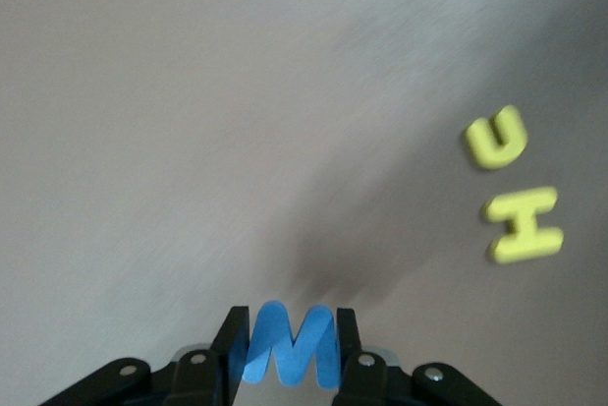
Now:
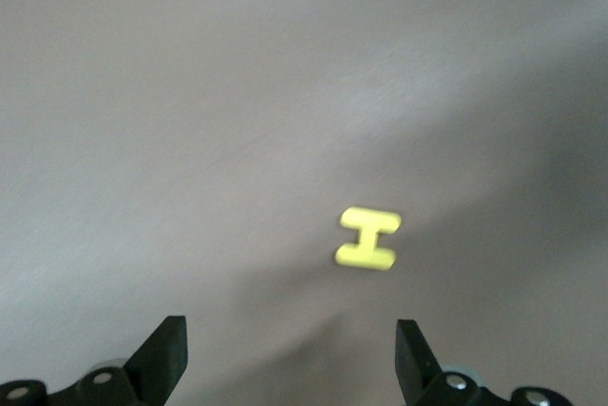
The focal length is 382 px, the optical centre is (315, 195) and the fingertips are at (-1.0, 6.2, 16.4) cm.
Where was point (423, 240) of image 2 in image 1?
[588, 203]
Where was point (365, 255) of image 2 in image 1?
[528, 244]
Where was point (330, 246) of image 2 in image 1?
[483, 246]
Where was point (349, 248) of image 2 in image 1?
[507, 242]
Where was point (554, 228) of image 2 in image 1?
out of view
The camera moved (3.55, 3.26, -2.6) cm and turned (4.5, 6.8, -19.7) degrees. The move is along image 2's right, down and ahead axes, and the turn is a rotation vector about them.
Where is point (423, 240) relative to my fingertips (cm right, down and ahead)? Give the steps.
In image 1: (588, 203)
Lens distortion: small
With the camera's turn undone = (588, 203) rotated by (-4.5, -6.8, 19.7) degrees = (506, 310)
Shift in x = 506 − 423 = 83 px
Pixels from centre = 506 − 315 = 191 px
Depth = (focal length × move right − pixels from centre × move ahead) / shift = (382 × 3.55 − 191 × (-2.6)) / 83 = (1356.1 − (-496.6)) / 83 = 1852.7 / 83 = 22.3 cm
Right of the camera = (x − centre x) × depth / focal length = (423 − 315) × 22.3 / 382 = 6.3 cm
Down from the camera = (y − centre y) × depth / focal length = (240 − 195) × 22.3 / 382 = 2.6 cm
From the fingertips = (right, down, depth) − fingertips = (6.3, 2.6, 22.3) − (-1.0, 6.2, 16.4) = (7.3, -3.6, 5.9) cm
Would the fingertips close on that exact spot? no
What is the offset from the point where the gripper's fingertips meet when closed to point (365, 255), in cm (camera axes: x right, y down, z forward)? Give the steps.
In image 1: (528, 244)
Lens distortion: small
With the camera's turn undone = (528, 244) rotated by (-4.5, -6.8, 19.7) degrees = (444, 330)
Shift in x = 444 − 365 = 79 px
Pixels from centre = 444 − 315 = 129 px
Depth = (focal length × move right − pixels from centre × move ahead) / shift = (382 × 3.55 − 129 × (-2.6)) / 79 = (1356.1 − (-335.4)) / 79 = 1691.5 / 79 = 21.4 cm
Right of the camera = (x − centre x) × depth / focal length = (365 − 315) × 21.4 / 382 = 2.8 cm
Down from the camera = (y − centre y) × depth / focal length = (255 − 195) × 21.4 / 382 = 3.4 cm
From the fingertips = (right, down, depth) − fingertips = (2.8, 3.4, 21.4) − (-1.0, 6.2, 16.4) = (3.8, -2.8, 5.0) cm
Would the fingertips close on that exact spot? no
